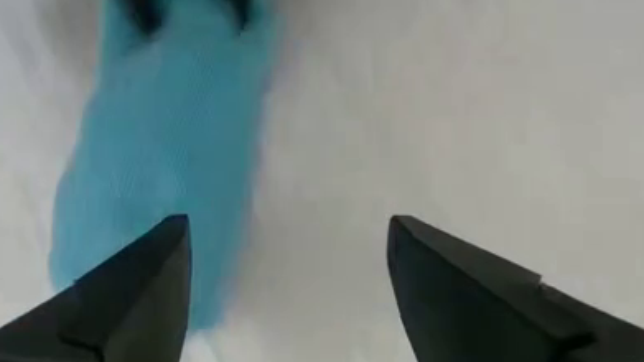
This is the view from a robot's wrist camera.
**Question:** The cloth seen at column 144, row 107 - right of the hand or not? Write 1 for yes and 0 for no.
**Answer:** 0

**Question:** Compute the distance along the gripper's forward axis from the finger tips to the cloth. Answer in m. Reply in plain English.
**Answer:** The gripper's remaining advance to be level with the cloth is 0.087 m.

